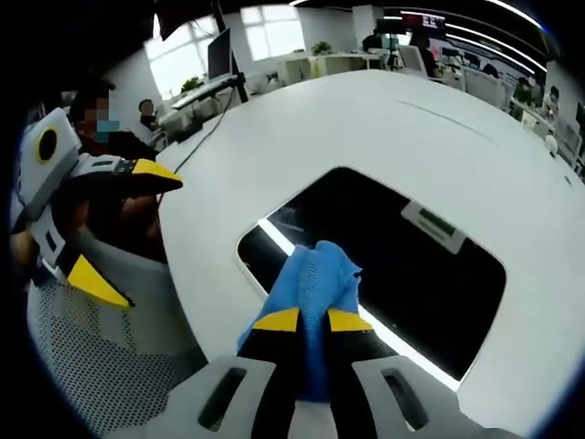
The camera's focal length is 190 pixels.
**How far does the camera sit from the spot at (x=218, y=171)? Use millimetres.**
289 millimetres

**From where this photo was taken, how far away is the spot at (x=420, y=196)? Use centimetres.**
18.3 centimetres

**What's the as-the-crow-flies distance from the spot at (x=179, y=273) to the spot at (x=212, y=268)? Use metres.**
0.047 metres

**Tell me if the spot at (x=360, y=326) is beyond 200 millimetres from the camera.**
no

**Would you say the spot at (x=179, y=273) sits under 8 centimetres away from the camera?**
no

